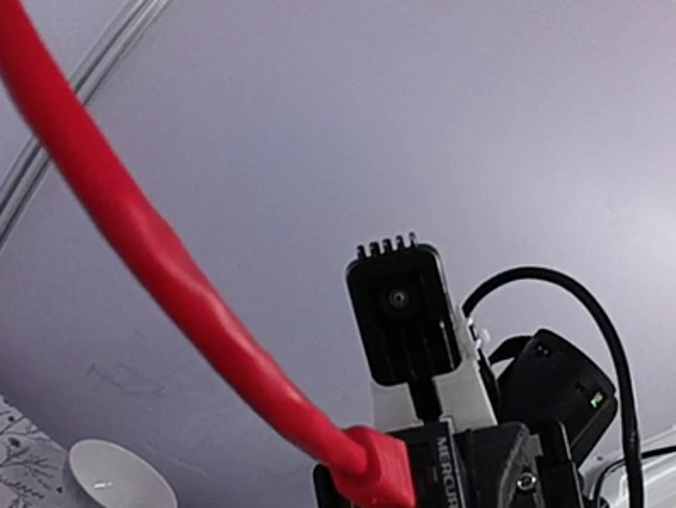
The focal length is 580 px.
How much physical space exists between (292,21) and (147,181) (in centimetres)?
25.9

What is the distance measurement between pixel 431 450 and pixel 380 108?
59.1cm

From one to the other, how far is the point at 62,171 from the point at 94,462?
57.0 cm

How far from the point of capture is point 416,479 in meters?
0.112

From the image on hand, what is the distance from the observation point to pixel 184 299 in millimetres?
55

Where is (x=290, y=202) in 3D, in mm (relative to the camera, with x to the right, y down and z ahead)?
(-55, -59, 663)

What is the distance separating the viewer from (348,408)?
0.654 meters

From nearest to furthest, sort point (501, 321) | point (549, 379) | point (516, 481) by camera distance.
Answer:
point (516, 481) < point (549, 379) < point (501, 321)

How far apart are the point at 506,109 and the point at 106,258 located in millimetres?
513

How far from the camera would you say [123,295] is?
665 mm

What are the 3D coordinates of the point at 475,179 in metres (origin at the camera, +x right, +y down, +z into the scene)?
(0.160, -0.087, 0.659)

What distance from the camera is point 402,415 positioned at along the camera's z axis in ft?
0.707

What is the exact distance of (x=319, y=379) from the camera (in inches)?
25.84

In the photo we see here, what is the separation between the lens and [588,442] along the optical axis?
0.281 m

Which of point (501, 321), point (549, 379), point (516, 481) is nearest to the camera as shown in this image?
point (516, 481)

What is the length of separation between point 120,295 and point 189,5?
0.365m

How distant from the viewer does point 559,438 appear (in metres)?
0.201

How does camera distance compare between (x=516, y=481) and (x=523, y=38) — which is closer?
(x=516, y=481)

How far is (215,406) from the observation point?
65.9 centimetres

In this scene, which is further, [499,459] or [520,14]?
[520,14]

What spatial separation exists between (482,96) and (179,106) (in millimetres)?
365

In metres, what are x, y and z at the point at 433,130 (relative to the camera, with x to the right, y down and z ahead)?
(0.110, -0.145, 0.663)

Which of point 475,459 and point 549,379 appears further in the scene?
point 549,379
